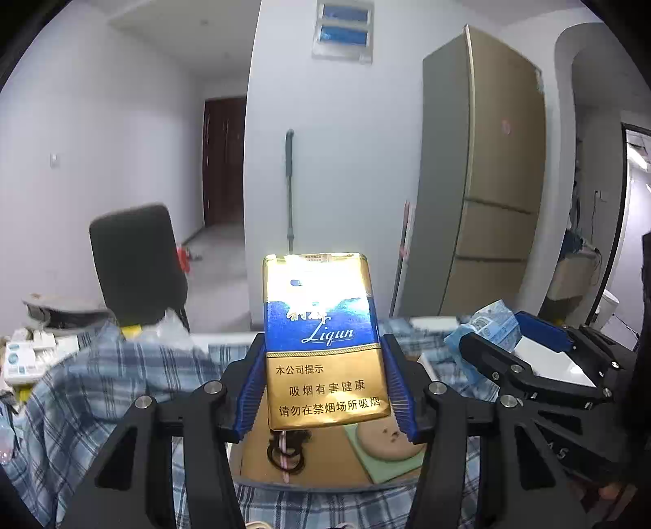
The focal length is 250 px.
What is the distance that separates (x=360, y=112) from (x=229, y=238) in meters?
2.78

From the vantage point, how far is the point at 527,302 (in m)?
1.25

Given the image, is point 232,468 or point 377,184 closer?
point 232,468

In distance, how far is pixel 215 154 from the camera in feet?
10.92

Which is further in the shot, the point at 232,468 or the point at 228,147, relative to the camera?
the point at 228,147

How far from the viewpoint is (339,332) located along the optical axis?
0.378 feet

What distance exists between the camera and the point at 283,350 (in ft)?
0.36

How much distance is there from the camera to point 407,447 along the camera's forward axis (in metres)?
0.21

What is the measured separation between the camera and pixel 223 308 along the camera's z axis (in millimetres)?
1833

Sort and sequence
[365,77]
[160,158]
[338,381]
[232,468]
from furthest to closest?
[160,158]
[365,77]
[232,468]
[338,381]

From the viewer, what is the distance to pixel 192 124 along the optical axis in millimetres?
2736

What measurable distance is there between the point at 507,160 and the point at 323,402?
3.806 ft

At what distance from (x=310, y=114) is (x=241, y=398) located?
1.33 meters

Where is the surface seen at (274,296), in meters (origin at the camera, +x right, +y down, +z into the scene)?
(-0.025, 0.010, 0.122)

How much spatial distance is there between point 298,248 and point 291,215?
18.6 centimetres

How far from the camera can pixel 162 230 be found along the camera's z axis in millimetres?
805

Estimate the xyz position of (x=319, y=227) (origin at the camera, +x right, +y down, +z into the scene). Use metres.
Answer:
(-0.030, -0.257, 1.335)

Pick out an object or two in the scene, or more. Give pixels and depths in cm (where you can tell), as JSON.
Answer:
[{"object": "dark chair", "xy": [134, 261], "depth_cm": 74.2}, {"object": "dark hair tie", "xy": [300, 464]}, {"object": "shallow cardboard box", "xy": [261, 456], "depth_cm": 21.6}]
